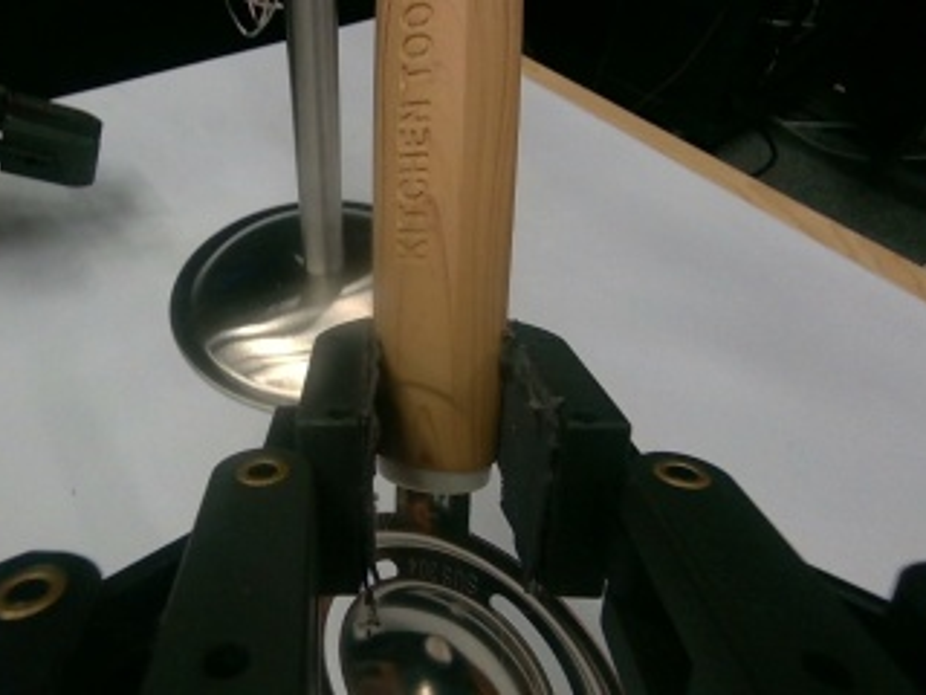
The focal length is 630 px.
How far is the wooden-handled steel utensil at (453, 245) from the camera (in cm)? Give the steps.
Real size ≈ 2.1 cm
Edge pixels: (375, 243), (511, 248)
Size in pixels = √((511 − 375)² + (248 − 243)²) = 136 px
Distance from the camera = focal length × real size ÷ size in pixels = 630 × 2.1 ÷ 136 = 9.7 cm
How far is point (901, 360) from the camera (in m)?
0.29
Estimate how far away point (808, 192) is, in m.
1.49
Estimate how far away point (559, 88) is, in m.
0.50
